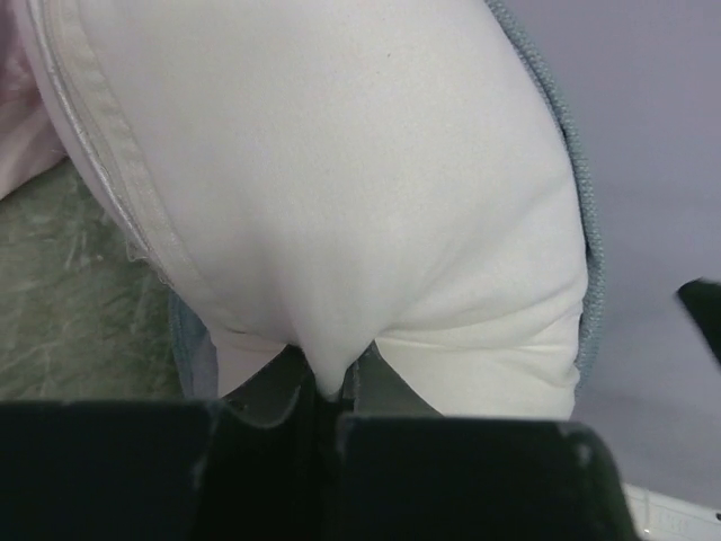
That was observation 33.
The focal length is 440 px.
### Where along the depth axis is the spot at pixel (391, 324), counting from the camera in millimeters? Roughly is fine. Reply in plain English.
The z-distance from the camera to the spot at pixel (391, 324) is 130 mm.

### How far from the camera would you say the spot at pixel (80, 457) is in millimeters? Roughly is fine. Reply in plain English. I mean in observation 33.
Relative to the camera, the spot at pixel (80, 457) sits at a depth of 32 mm.

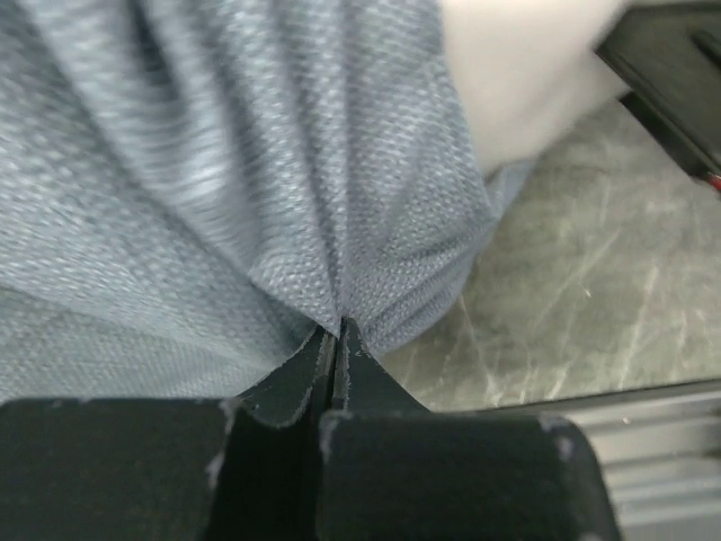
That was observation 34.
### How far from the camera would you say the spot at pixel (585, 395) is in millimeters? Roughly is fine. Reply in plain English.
The picture puts the spot at pixel (585, 395) at a depth of 319 mm.

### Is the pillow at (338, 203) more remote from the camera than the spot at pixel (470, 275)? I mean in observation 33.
No

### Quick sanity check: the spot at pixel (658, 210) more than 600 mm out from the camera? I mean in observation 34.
No

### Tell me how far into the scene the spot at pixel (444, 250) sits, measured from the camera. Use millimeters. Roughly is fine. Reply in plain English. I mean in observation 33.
By my estimate, the spot at pixel (444, 250) is 128 mm from the camera.

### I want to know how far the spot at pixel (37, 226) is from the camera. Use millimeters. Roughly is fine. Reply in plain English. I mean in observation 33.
From where the picture was taken, the spot at pixel (37, 226) is about 291 mm away.

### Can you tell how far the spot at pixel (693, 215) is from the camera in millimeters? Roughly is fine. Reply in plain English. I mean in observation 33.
Looking through the camera, the spot at pixel (693, 215) is about 600 mm away.

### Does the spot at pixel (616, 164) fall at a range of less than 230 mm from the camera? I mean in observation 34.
No

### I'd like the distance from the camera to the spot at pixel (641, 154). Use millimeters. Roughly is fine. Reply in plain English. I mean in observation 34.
The estimated depth of the spot at pixel (641, 154) from the camera is 316 mm.

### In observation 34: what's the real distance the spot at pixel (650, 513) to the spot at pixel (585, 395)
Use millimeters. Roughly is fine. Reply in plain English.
Between the spot at pixel (650, 513) and the spot at pixel (585, 395), the distance is 102 mm.

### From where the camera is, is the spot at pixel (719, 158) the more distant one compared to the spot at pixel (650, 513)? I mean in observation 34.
No

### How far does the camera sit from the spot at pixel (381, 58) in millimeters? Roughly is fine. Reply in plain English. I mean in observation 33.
The estimated depth of the spot at pixel (381, 58) from the camera is 119 mm.

